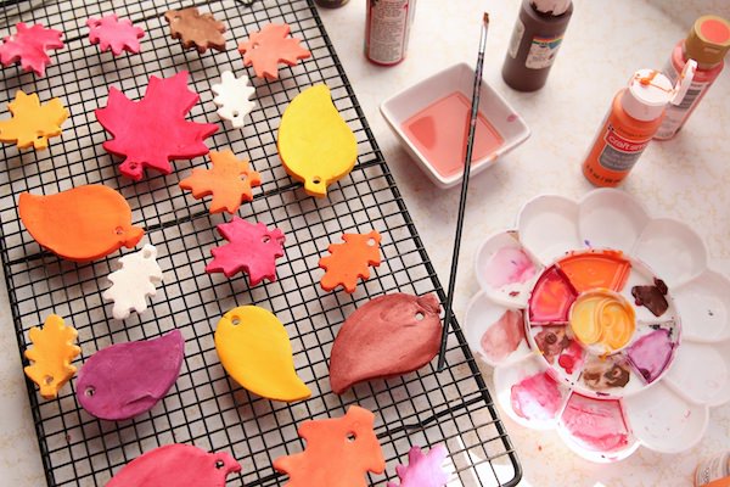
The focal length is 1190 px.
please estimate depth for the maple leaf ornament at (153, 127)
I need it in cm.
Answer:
66.8
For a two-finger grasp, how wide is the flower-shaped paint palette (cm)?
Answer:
15.1
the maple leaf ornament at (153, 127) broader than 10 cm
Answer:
No
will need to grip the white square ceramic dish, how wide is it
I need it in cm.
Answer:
7.3
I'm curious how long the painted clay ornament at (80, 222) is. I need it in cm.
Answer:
6.6
